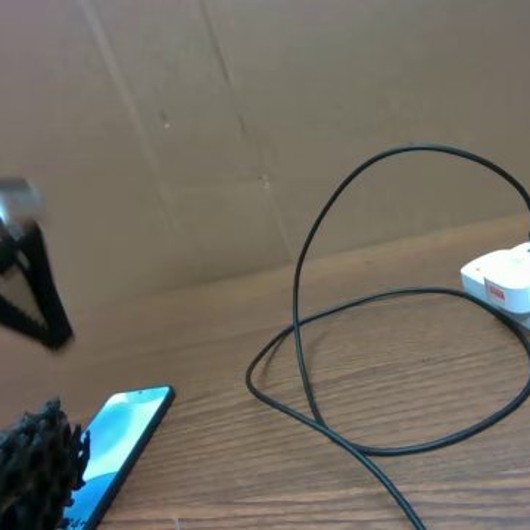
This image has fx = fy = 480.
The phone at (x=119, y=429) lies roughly forty centimetres from the fingertips.
